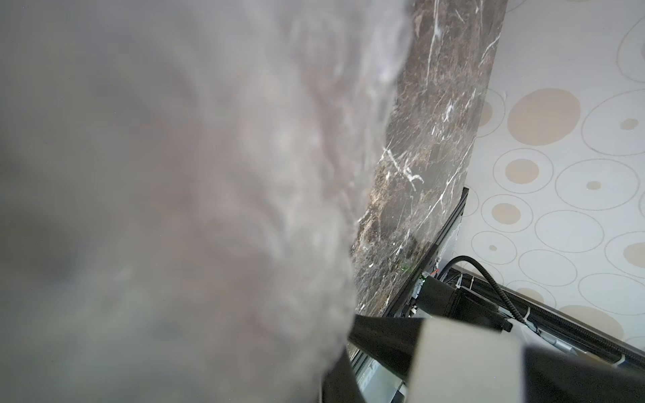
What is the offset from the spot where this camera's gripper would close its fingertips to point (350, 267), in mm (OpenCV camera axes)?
(32, 13, 139)

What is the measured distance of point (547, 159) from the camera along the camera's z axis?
47.4 cm

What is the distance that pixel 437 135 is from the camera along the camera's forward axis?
1.015 feet

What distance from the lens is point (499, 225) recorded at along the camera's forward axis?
59.9 cm

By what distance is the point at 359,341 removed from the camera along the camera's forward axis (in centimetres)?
13.3

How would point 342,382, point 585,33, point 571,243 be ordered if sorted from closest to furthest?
1. point 342,382
2. point 585,33
3. point 571,243

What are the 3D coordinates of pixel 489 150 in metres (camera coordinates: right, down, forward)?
(0.401, -0.113, 0.532)

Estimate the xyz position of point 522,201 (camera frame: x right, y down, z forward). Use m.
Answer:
(0.485, -0.001, 0.538)

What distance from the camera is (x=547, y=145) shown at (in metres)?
0.464

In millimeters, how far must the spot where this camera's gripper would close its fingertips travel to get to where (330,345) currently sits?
15

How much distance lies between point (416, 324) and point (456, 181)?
0.436 m

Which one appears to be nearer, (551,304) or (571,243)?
(571,243)

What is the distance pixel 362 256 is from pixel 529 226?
558mm

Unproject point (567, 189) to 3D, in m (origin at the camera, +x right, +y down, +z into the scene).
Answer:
(0.522, -0.024, 0.474)

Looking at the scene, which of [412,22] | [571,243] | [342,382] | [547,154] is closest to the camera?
[342,382]

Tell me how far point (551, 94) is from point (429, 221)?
32.7 centimetres

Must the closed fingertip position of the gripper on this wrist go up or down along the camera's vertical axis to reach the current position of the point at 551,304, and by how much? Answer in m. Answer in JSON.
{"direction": "down", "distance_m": 0.209}

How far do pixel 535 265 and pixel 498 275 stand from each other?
10.1 centimetres

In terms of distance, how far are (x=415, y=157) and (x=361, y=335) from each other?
0.212m

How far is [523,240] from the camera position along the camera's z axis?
578mm

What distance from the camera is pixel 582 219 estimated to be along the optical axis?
48.1 centimetres

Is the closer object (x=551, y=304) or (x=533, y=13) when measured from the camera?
(x=533, y=13)

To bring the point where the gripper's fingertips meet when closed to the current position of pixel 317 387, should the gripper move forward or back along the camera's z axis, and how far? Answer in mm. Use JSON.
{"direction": "back", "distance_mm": 33}

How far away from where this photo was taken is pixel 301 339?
15.8 centimetres

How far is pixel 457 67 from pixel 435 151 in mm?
101

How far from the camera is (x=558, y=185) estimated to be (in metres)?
0.481

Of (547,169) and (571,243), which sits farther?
(571,243)
